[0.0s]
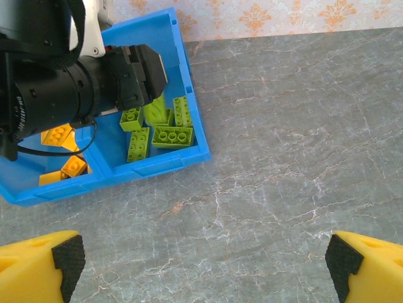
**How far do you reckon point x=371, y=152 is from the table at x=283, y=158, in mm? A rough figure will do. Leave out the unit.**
127

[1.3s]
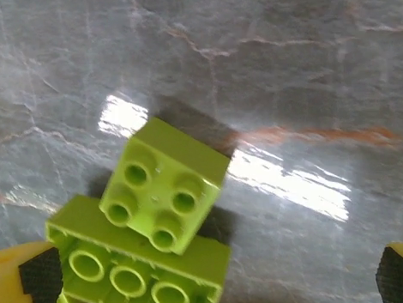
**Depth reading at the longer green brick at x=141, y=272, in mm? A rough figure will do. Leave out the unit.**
120

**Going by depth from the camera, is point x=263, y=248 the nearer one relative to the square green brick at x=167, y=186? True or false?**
False

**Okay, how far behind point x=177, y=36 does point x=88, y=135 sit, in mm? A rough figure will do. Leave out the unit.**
24

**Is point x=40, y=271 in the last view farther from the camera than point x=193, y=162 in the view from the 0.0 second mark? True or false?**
False

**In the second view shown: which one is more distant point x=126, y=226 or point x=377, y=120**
point x=126, y=226

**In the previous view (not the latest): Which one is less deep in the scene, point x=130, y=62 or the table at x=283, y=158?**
point x=130, y=62

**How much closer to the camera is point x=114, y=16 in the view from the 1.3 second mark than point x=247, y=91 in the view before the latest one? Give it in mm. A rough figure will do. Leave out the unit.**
334

